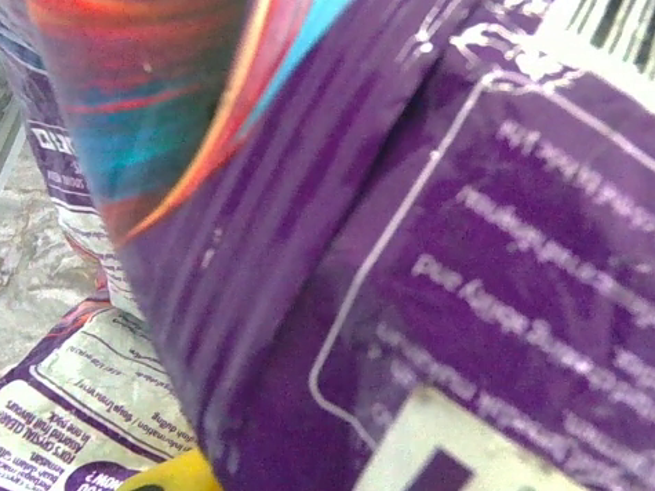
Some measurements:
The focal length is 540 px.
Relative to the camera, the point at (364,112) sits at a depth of five centimetres.
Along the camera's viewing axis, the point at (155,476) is seven centimetres out.
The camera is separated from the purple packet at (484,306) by five centimetres.
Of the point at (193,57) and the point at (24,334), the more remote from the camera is the point at (24,334).
